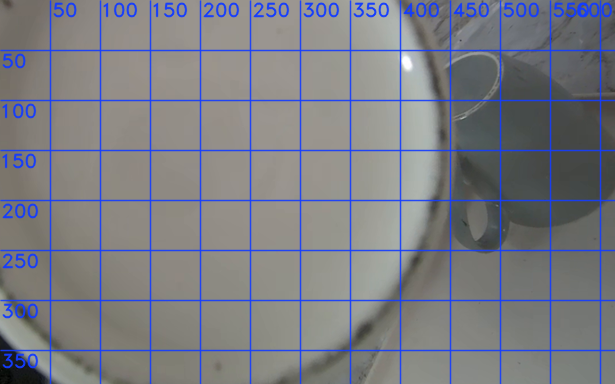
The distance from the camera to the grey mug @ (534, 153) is 0.261 meters.
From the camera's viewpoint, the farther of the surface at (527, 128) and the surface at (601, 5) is the surface at (601, 5).
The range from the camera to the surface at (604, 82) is 0.328 meters.
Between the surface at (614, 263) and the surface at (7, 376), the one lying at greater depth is the surface at (614, 263).
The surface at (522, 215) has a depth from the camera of 0.305 meters.
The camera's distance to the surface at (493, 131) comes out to 0.257 meters.
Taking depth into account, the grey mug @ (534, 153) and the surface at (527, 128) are 0.016 meters apart.
